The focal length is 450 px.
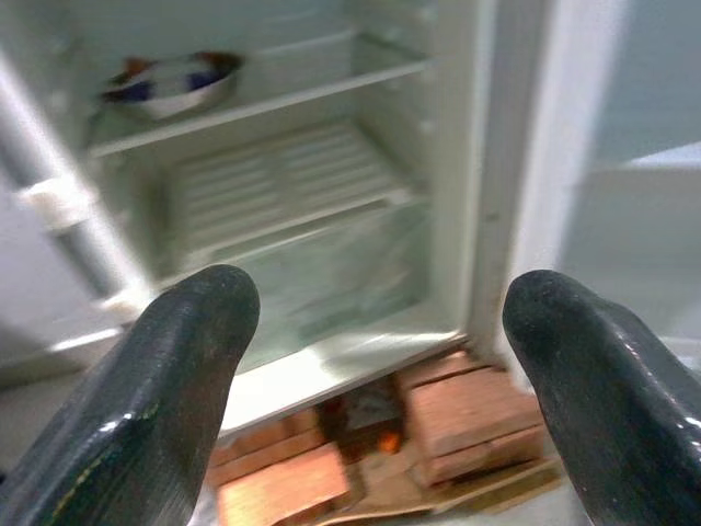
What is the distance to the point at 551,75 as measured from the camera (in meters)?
0.368

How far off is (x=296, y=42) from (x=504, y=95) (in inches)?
8.78

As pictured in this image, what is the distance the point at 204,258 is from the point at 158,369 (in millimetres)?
532

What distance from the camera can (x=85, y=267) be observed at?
1.368 feet

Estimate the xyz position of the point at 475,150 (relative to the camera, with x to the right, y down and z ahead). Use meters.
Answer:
(0.139, -0.130, 0.505)

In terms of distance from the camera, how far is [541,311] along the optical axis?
0.087m

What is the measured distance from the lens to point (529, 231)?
1.549 feet

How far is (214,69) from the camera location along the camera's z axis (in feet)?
1.604

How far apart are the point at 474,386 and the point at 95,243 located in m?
0.600

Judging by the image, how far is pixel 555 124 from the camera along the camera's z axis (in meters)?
0.371

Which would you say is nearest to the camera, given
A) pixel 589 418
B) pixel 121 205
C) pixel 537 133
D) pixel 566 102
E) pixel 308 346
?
pixel 589 418

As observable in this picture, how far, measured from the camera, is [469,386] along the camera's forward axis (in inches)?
29.29

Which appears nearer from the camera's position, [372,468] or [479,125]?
[479,125]

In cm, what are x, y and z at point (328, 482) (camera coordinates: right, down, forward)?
(-4.8, 39.0, 78.2)

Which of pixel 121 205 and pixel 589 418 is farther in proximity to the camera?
pixel 121 205

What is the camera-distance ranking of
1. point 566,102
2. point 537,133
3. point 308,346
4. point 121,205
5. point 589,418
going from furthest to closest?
point 308,346 > point 121,205 > point 537,133 > point 566,102 > point 589,418

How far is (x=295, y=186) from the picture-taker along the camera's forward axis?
657 millimetres

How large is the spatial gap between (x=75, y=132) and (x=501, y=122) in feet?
1.403

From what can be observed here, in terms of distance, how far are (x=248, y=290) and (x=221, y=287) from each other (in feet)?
0.040

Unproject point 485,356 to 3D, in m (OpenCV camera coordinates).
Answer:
(0.215, 0.152, 0.723)

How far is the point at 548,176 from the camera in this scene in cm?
40.0

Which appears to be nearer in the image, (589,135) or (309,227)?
(589,135)

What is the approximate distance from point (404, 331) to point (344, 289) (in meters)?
0.138
